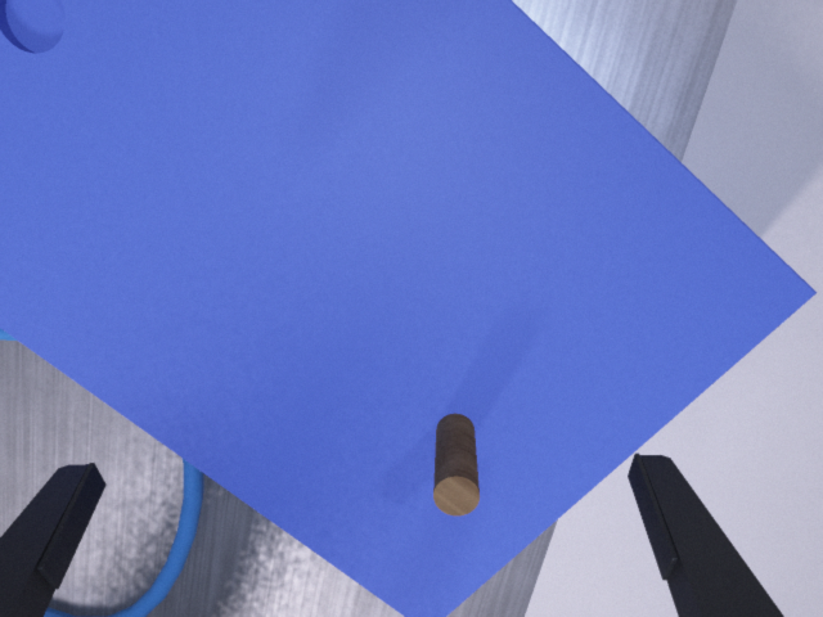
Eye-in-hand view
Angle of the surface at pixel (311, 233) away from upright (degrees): 90
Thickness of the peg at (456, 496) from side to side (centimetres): 1
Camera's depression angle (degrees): 72
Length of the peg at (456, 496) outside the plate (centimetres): 3
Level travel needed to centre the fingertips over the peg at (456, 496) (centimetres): 3
